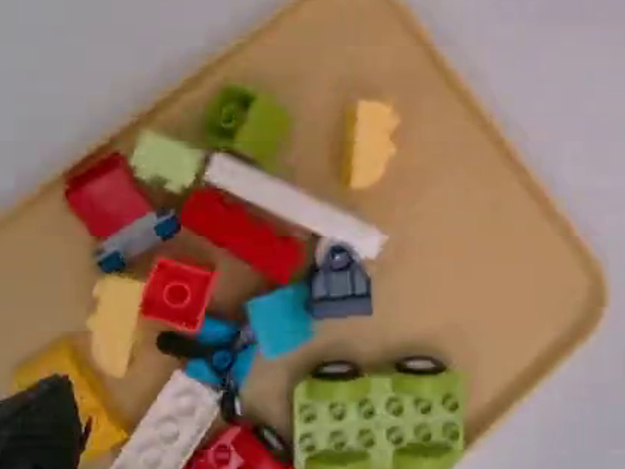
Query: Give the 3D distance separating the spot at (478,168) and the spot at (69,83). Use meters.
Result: 0.242 meters
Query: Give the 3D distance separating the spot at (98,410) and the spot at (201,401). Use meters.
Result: 0.051 meters
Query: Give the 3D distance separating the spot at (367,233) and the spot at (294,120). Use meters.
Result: 0.083 meters
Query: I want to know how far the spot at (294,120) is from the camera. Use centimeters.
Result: 33.4 centimeters
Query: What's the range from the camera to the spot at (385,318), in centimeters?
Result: 34.3 centimeters
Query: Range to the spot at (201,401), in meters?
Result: 0.321 meters
